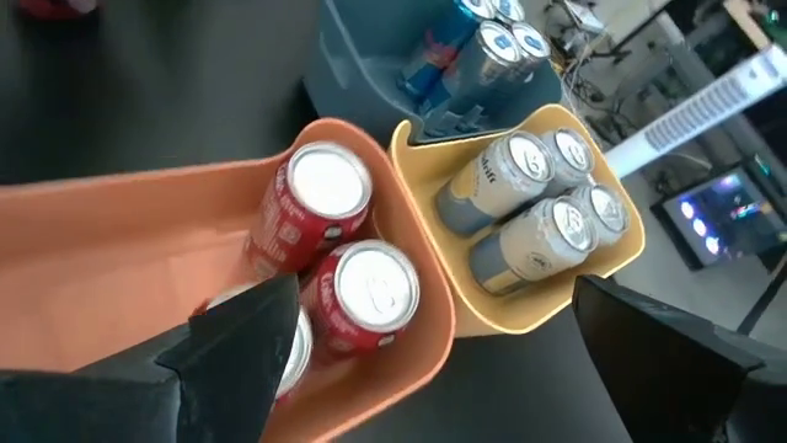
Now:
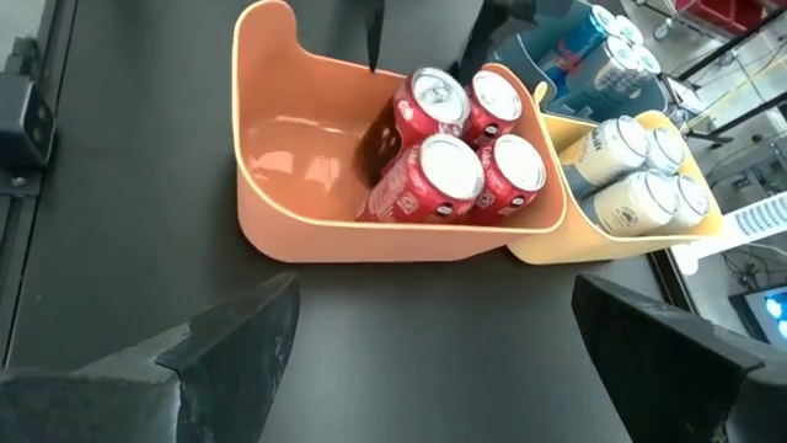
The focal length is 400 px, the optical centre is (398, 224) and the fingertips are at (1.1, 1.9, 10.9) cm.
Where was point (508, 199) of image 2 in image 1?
[371, 344]
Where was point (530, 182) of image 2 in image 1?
[397, 312]
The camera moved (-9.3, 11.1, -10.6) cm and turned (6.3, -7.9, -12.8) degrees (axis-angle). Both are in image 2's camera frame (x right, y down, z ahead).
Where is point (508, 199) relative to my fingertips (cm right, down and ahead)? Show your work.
In image 1: (371, 344)
Lens distortion: small
With the camera's turn undone = (371, 344) rotated by (-6.3, 7.9, 12.8) degrees = (394, 390)
Parallax in y = 390 - 199 = 191 px
Pixels from centre = 390 - 224 = 166 px
Depth = (focal length * move down - pixels from centre * move ahead) / parallax = (400 * 11.1 - 166 * (-10.6)) / 191 = (4440 - (-1759.6)) / 191 = 6199.6 / 191 = 32.5 cm
Right of the camera = (x - centre x) * depth / focal length = (508 - 398) * 32.5 / 400 = 8.9 cm
Down from the camera = (y - centre y) * depth / focal length = (199 - 224) * 32.5 / 400 = -2.0 cm
Offset = (right, down, depth) - fingertips = (8.9, -2.0, 32.5) - (1.1, 1.9, 10.9) = (7.8, -3.9, 21.6) cm
Between the fingers? no
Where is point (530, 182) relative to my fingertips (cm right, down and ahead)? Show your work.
In image 1: (397, 312)
Lens distortion: small
With the camera's turn undone = (397, 312) rotated by (-6.3, 7.9, 12.8) degrees = (428, 364)
Parallax in y = 364 - 182 = 182 px
Pixels from centre = 364 - 224 = 140 px
Depth = (focal length * move down - pixels from centre * move ahead) / parallax = (400 * 11.1 - 140 * (-10.6)) / 182 = (4440 - (-1484)) / 182 = 5924 / 182 = 32.5 cm
Right of the camera = (x - centre x) * depth / focal length = (530 - 398) * 32.5 / 400 = 10.7 cm
Down from the camera = (y - centre y) * depth / focal length = (182 - 224) * 32.5 / 400 = -3.4 cm
Offset = (right, down, depth) - fingertips = (10.7, -3.4, 32.5) - (1.1, 1.9, 10.9) = (9.6, -5.3, 21.6) cm
Between the fingers? no
